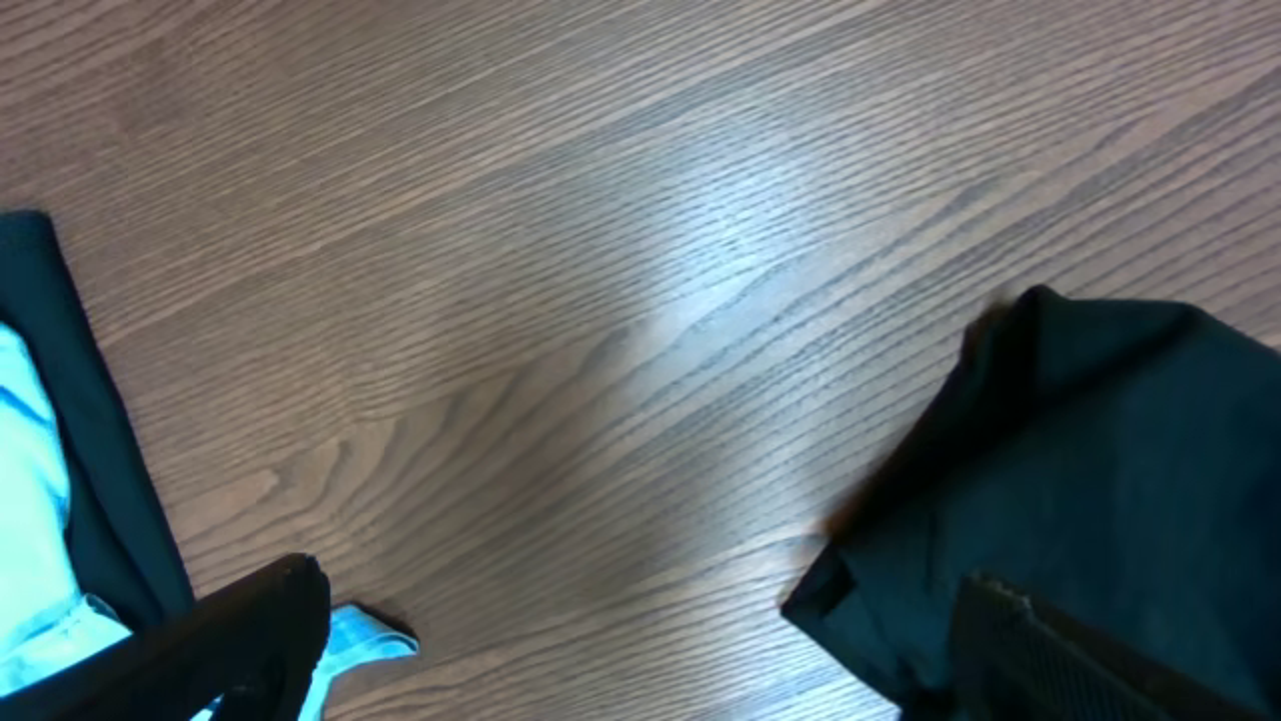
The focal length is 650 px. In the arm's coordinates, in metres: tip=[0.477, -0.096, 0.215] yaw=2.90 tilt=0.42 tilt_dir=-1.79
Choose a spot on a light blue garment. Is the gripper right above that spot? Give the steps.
Light blue garment: pixel (61, 627)
Spot straight below the gripper: (645, 416)
Offset right in the picture ≈ -0.266 m
Offset up in the picture ≈ -0.098 m
Picture right, in the arm's axes = (cos(yaw), sin(yaw)) = (cos(2.90), sin(2.90)) = (-0.971, 0.239)
Picture up, in the arm's axes = (-sin(yaw), cos(yaw)) = (-0.239, -0.971)
Move = offset right · picture right + offset up · picture up = -0.266 · (-0.971, 0.239) + (-0.098) · (-0.239, -0.971) = (0.282, 0.032) m
New position = tip + move = (0.477, -0.096) + (0.282, 0.032) = (0.759, -0.064) m
Distance to move = √(0.282² + 0.032²) = 0.284 m
Lined up (within 0.02 m)? 0.284 ≥ 0.02, so no
